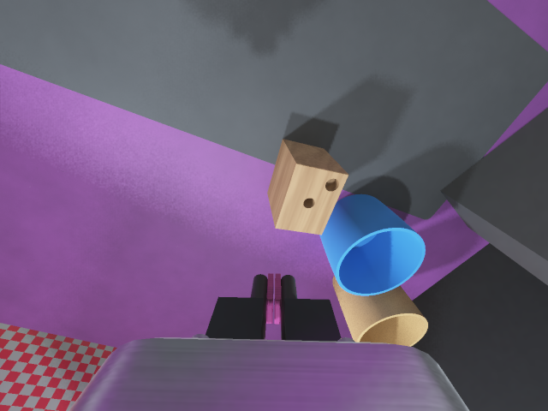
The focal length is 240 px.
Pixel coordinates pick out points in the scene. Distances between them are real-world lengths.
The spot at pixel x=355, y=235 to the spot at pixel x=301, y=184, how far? roughly 0.10m
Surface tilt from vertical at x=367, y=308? roughly 2 deg
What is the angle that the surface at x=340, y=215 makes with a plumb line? roughly 4 deg
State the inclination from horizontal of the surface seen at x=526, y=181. roughly 90 deg
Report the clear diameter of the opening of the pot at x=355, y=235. roughly 0.10m
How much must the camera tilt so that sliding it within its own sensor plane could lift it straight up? roughly 58 deg
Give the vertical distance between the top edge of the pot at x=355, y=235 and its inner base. roughly 0.08m
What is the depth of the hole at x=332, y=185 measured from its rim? roughly 0.01m
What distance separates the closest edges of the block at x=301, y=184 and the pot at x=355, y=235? roughly 0.04m
